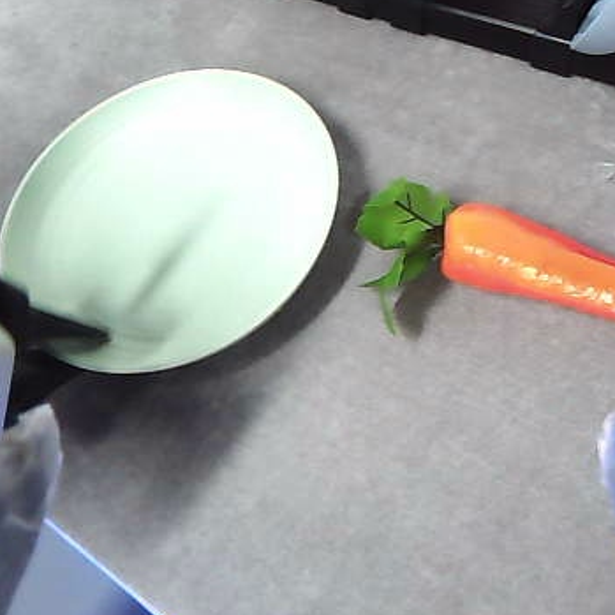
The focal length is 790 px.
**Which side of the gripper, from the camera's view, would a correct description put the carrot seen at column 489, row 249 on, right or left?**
right

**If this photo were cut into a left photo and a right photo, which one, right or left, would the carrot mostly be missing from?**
left

